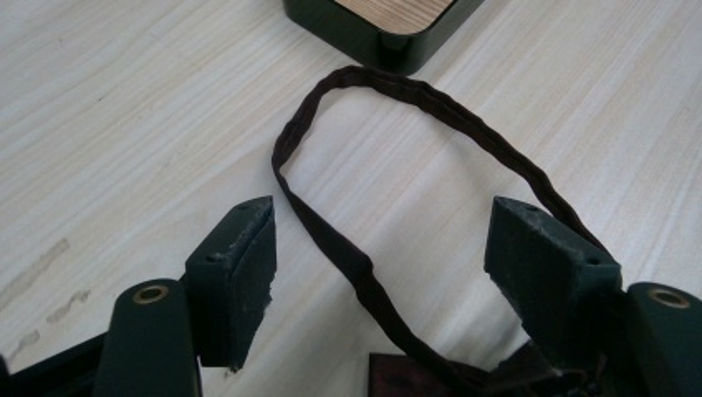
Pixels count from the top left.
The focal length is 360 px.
Give the pixel coordinates of the strap. Answer "can't see it" if you can't see it. Answer: 414,91
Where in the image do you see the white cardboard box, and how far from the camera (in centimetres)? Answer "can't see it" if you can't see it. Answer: can't see it
How far off is the spot at pixel 158,227 from whoever took this picture? Answer: 16.3 cm
